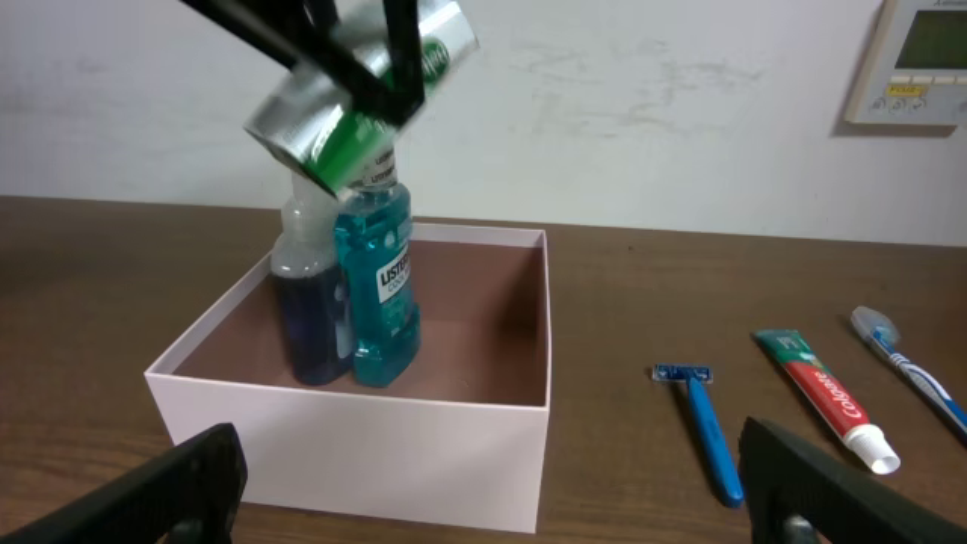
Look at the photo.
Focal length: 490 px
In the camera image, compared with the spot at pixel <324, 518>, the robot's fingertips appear higher.
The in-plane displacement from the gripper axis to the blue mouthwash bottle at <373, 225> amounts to 2.6 inches left and 1.1 inches down.
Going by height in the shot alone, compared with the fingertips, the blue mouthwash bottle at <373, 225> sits higher.
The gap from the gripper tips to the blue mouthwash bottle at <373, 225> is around 8.8 inches.
